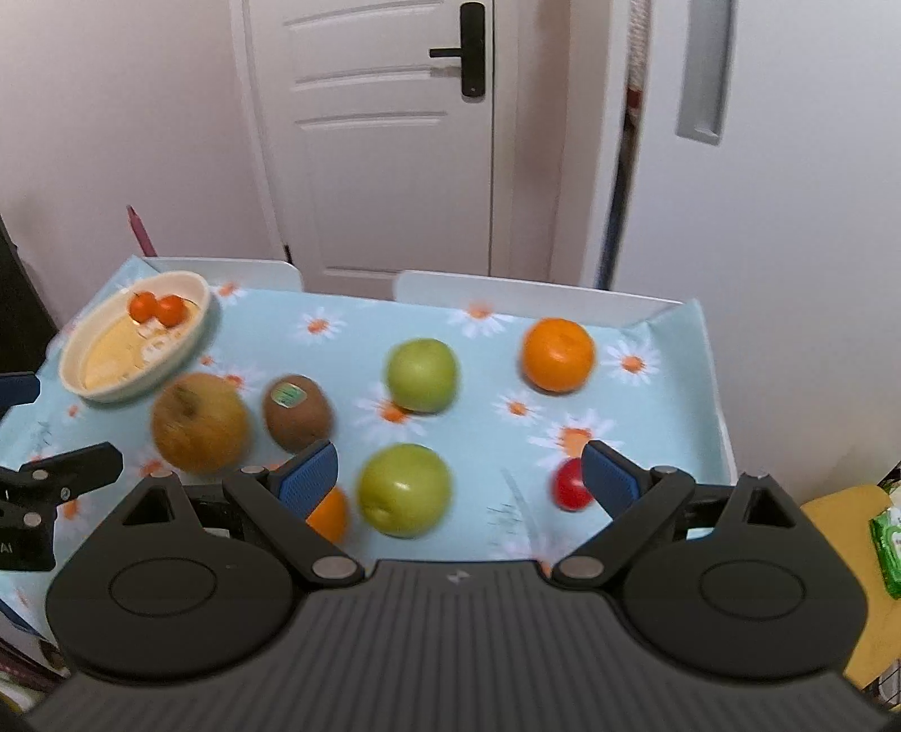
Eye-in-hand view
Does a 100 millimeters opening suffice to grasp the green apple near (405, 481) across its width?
Yes.
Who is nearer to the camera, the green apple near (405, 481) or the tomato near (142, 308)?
The green apple, I think.
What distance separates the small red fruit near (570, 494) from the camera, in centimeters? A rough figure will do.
23 centimeters.
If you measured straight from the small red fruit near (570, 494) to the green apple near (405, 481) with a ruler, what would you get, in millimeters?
99 millimeters
